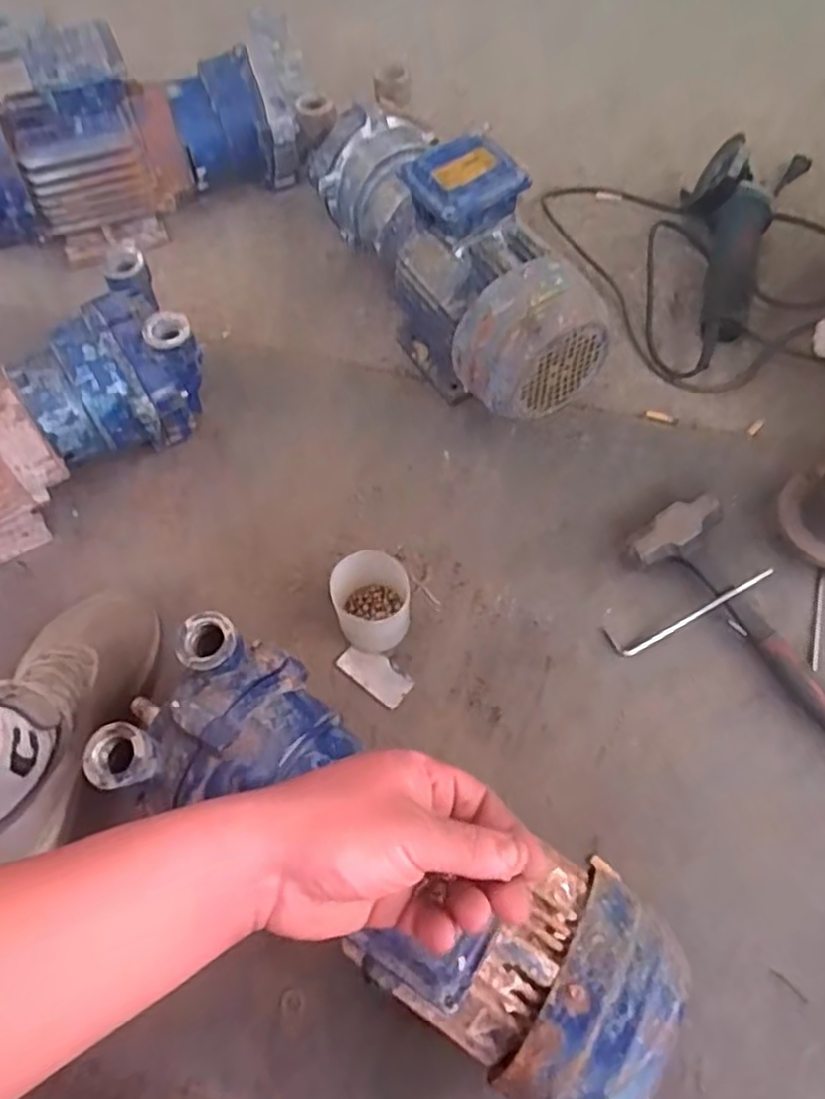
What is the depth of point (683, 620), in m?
0.748
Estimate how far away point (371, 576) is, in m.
0.695
